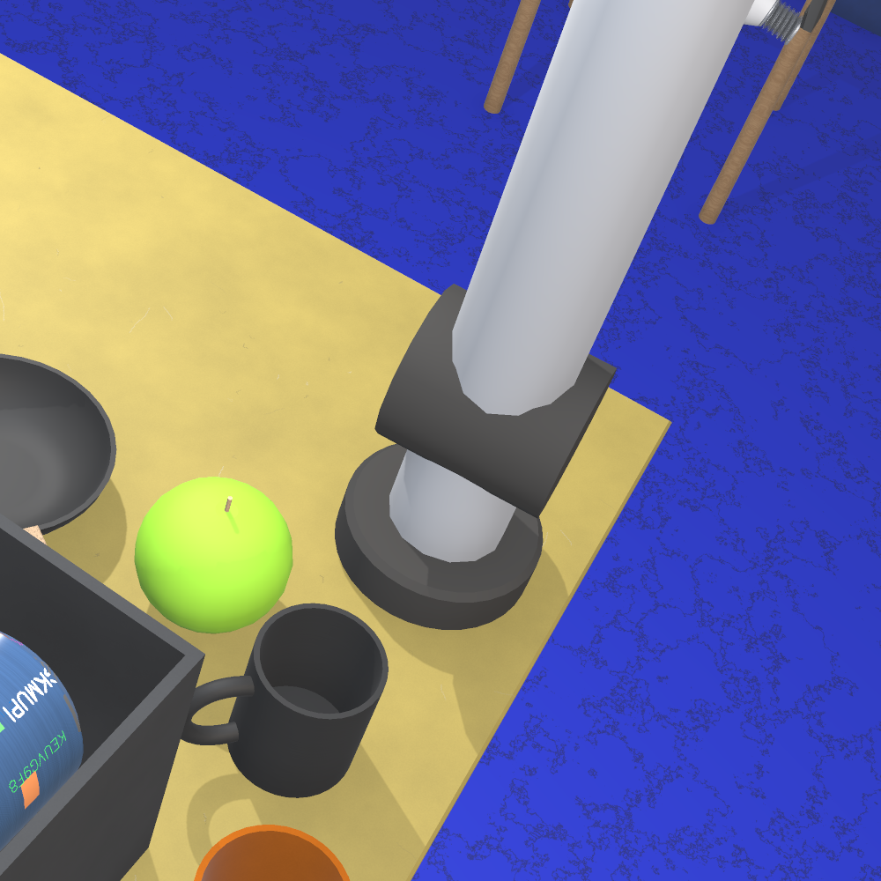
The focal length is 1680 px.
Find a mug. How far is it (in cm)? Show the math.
Position in the image: (313, 678)
Opposite edges: (243, 774), (345, 611)
Size in pixels = √((345 - 243)² + (774 - 611)²) = 192 px
Real size ≈ 9.9 cm
Distance = focal length × real size / size in pixels = 1680 × 9.9 / 192 = 86.6 cm
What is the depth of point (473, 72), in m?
2.698
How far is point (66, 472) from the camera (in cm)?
95.2
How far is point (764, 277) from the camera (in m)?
2.549
